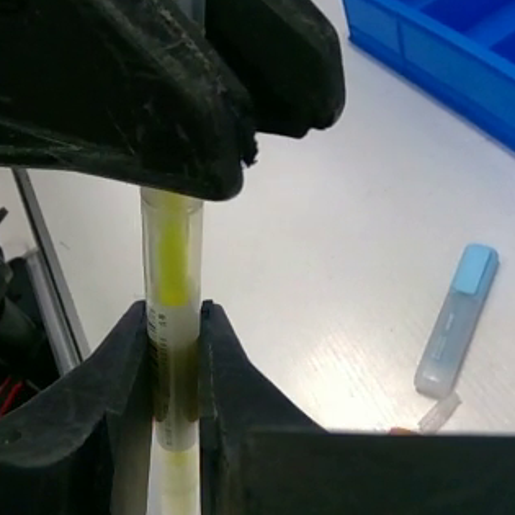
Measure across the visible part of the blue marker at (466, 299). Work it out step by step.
Actual size: about 11.6 cm
Opposite edges: (428, 396), (487, 247)
Size in pixels = sqrt((487 - 428)^2 + (396 - 247)^2) = 160 px
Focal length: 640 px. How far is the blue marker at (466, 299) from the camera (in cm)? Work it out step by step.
Depth = focal length * actual size / size in pixels = 640 * 11.6 / 160 = 46.4 cm
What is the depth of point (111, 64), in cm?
8.1
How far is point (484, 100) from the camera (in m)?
0.506
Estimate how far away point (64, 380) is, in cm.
9.7
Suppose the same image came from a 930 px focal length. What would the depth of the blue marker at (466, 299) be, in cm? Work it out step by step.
Depth = focal length * actual size / size in pixels = 930 * 11.6 / 160 = 67.4 cm
